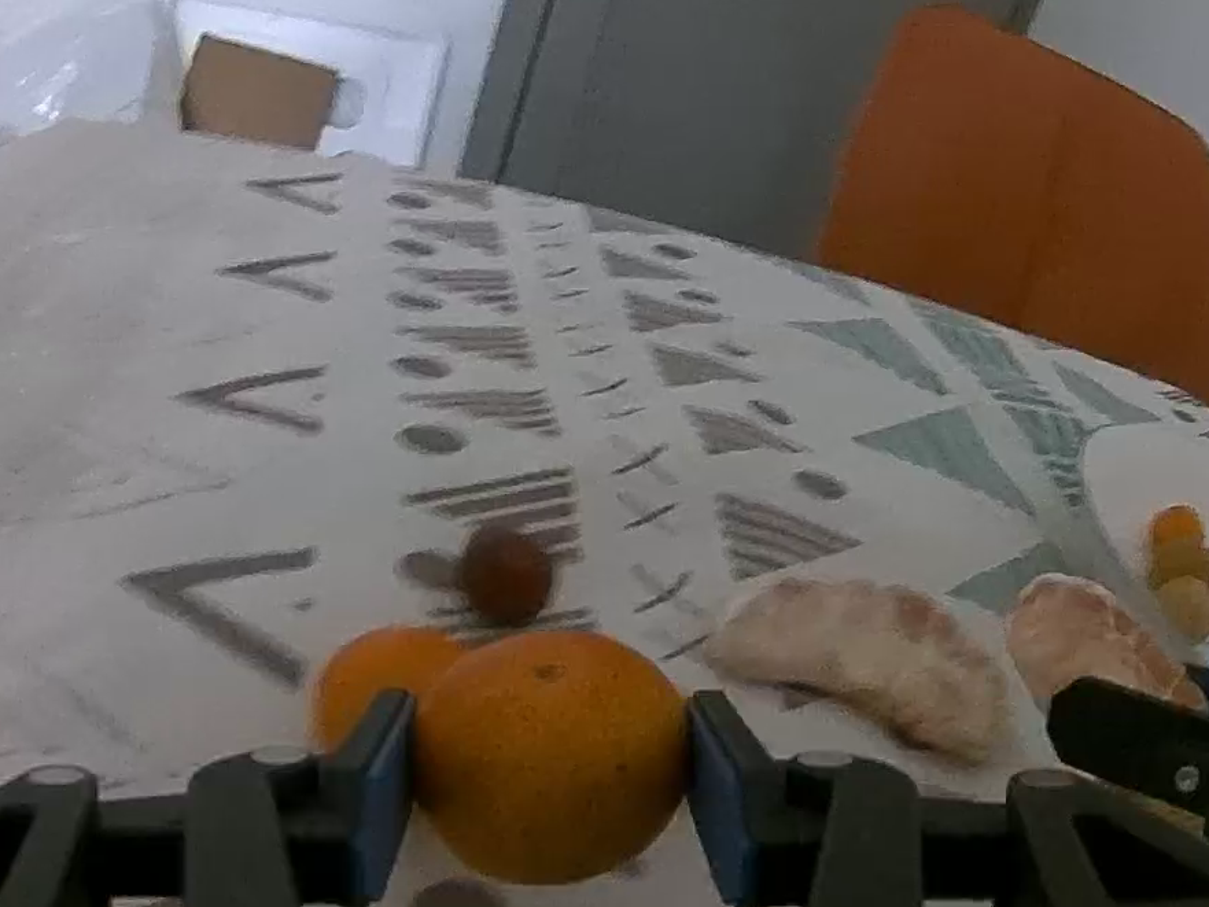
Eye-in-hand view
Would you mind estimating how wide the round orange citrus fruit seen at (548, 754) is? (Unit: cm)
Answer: The round orange citrus fruit seen at (548, 754): about 3.5 cm.
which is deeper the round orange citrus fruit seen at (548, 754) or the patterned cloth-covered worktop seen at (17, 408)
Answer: That's the patterned cloth-covered worktop.
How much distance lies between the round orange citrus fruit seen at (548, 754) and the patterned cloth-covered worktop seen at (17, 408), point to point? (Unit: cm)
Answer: It comes to 20.5 cm.
